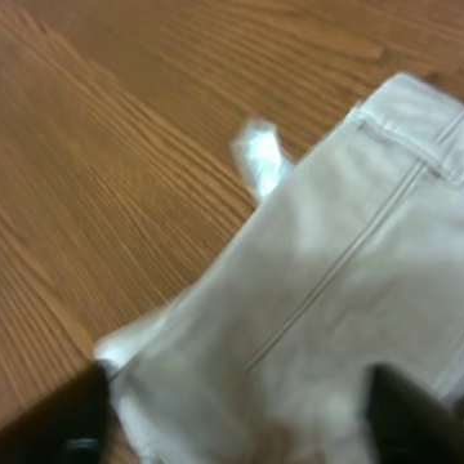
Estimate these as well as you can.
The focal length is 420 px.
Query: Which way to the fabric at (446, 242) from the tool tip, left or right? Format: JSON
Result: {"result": "right"}
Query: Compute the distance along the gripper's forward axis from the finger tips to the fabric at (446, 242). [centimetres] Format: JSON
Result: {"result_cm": 12.2}
